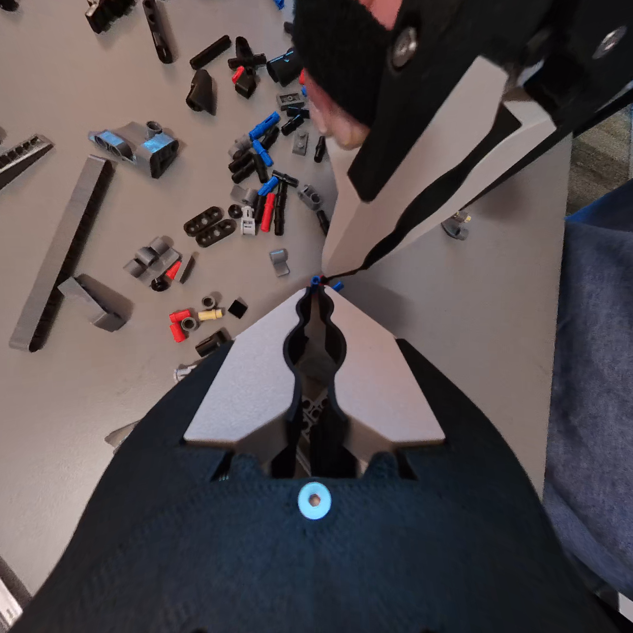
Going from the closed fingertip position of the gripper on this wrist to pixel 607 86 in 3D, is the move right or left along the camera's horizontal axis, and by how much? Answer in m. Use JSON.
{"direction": "right", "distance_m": 0.086}

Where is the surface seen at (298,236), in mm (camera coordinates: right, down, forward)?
(-11, -51, 168)

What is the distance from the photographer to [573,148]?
138.2 centimetres

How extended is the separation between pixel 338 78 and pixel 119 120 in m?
0.142

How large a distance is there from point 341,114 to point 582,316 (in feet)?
0.759

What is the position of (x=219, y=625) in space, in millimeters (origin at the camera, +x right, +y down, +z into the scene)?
(-13, 43, 37)

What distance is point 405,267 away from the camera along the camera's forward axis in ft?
0.607

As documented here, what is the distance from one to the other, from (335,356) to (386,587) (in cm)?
7.0

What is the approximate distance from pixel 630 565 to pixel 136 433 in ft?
0.988

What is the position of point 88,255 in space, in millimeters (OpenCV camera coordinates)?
(-119, -32, 138)

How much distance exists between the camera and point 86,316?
12.4 cm

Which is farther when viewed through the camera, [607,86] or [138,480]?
[607,86]

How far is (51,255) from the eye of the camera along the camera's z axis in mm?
128

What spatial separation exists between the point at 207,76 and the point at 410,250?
0.163 m

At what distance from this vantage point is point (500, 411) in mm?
193

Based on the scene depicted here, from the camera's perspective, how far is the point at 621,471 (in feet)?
0.571

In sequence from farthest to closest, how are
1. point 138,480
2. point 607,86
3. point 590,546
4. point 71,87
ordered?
point 590,546 → point 71,87 → point 607,86 → point 138,480

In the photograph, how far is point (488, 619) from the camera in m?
0.037

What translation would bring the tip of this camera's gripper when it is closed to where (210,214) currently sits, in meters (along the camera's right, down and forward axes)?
(-0.061, -0.043, 0.000)

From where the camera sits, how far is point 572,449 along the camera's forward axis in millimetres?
192

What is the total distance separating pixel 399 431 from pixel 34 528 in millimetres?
175

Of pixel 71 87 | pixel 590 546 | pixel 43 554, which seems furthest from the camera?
pixel 590 546

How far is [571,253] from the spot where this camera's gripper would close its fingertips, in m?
0.223

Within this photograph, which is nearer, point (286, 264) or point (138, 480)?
point (138, 480)

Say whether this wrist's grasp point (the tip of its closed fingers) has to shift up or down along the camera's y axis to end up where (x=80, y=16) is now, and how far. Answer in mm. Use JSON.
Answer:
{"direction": "up", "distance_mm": 152}

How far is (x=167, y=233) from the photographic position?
149 mm

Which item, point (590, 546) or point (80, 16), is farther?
point (590, 546)
